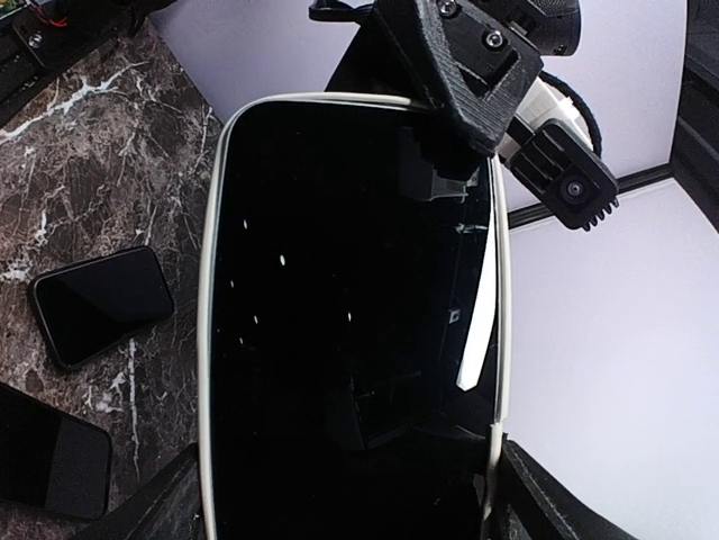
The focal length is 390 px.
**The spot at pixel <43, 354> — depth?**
Roughly 21.4 cm.

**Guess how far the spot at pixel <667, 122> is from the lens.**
Roughly 63.5 cm.

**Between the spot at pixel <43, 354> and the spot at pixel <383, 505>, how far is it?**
Roughly 26.8 cm.

